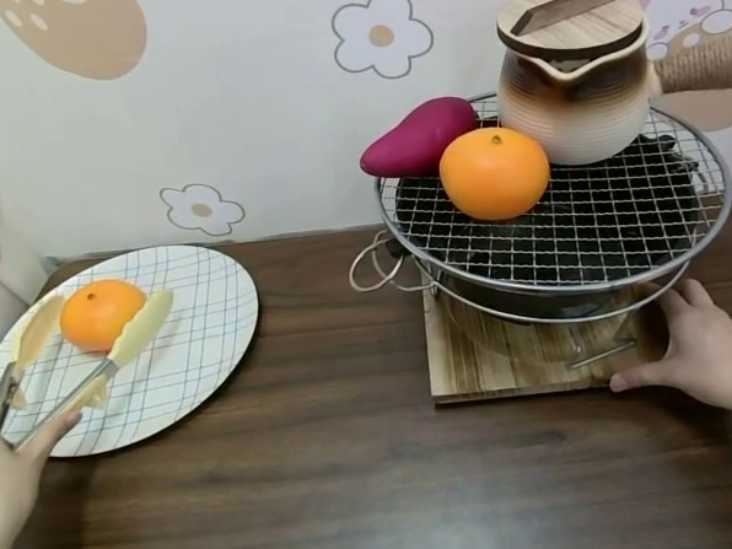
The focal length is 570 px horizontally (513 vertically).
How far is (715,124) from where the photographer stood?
1.708 ft

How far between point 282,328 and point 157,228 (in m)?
0.21

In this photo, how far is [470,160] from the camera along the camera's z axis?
1.224 ft

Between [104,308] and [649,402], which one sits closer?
[649,402]

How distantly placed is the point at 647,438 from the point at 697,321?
0.359 ft

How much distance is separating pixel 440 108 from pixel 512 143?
0.08 meters

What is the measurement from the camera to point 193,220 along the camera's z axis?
65.7cm

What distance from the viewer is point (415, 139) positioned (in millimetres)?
411

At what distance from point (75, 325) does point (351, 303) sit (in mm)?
246

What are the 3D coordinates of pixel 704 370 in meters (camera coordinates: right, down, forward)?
(0.236, 0.075, 0.386)

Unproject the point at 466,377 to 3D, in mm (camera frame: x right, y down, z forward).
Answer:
(83, 93, 477)

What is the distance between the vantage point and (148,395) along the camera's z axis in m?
0.55

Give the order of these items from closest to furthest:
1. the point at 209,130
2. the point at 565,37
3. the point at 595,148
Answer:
1. the point at 565,37
2. the point at 595,148
3. the point at 209,130

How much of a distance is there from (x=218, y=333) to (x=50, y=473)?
0.568 feet

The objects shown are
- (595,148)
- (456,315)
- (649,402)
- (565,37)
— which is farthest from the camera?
(456,315)

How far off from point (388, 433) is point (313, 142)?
33.6 centimetres

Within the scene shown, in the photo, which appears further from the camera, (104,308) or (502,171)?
(104,308)

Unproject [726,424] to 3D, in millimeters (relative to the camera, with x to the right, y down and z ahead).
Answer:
(282, 131, 436)

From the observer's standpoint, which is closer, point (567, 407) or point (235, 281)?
point (567, 407)

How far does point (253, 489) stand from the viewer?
1.582ft

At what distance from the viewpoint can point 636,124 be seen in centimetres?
38.9

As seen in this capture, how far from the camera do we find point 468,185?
0.38 metres

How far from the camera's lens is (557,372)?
46.2cm
